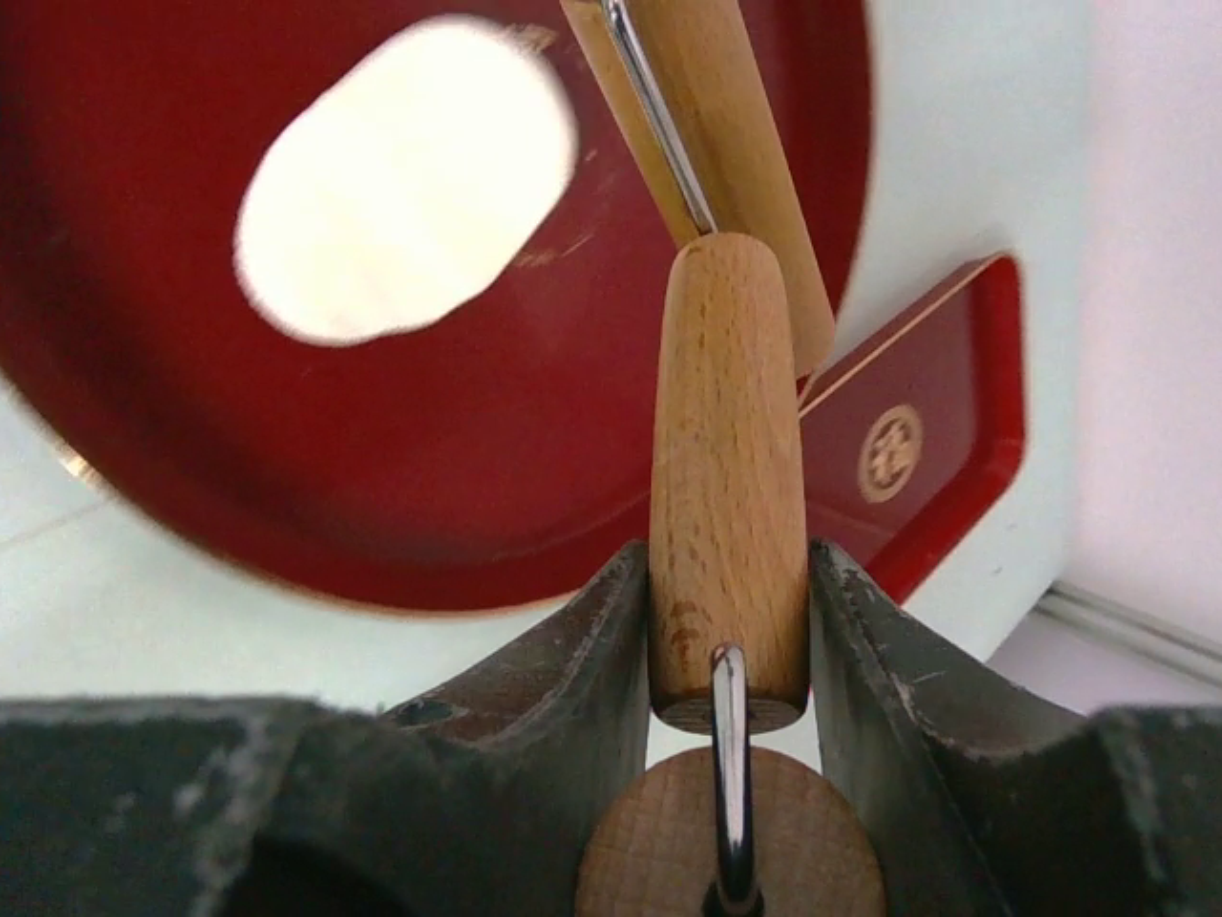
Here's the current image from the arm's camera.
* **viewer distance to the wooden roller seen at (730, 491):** 127 mm.
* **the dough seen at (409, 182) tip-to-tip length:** 113 mm.
